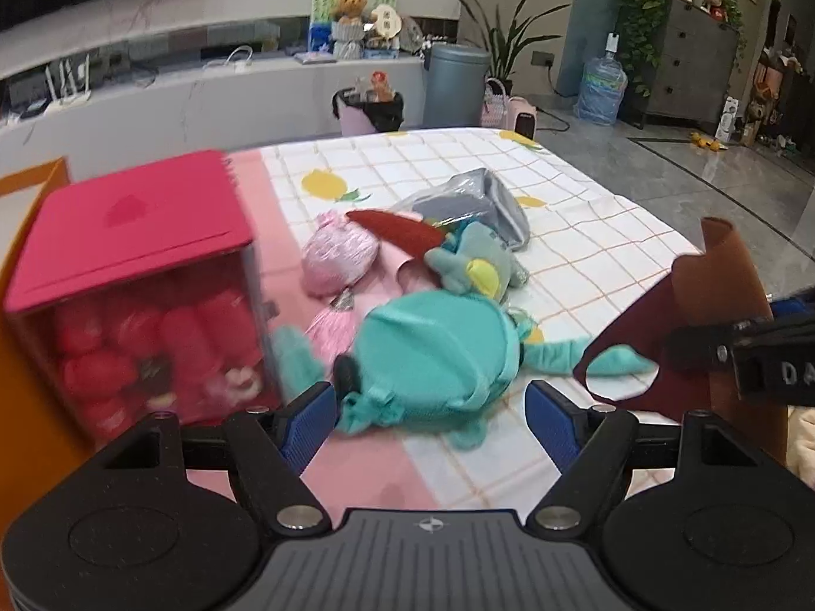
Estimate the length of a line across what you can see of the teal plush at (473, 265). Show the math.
True size ≈ 5.3 cm
Endpoints: (456, 242), (501, 300)
Apparent size = √((501 - 456)² + (300 - 242)²) = 73 px
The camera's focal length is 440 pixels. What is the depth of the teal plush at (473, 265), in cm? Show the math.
Depth = focal length × true size / apparent size = 440 × 5.3 / 73 = 31.9 cm
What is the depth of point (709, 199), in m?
1.693
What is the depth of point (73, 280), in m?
0.130
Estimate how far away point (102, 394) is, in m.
0.160
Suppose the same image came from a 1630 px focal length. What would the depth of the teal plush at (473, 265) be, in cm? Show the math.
Depth = focal length × true size / apparent size = 1630 × 5.3 / 73 = 118.3 cm
